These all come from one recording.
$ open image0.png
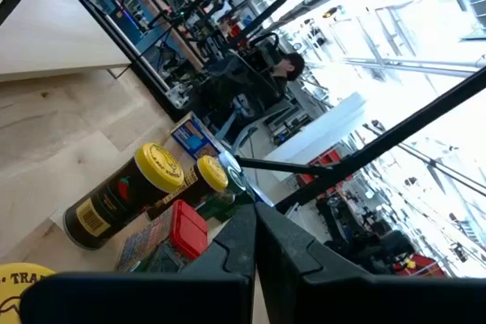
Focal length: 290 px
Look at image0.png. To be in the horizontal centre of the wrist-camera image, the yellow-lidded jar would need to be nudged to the right.
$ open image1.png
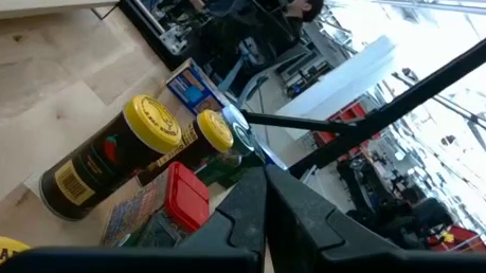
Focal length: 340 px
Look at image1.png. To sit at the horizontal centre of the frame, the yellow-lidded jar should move right.
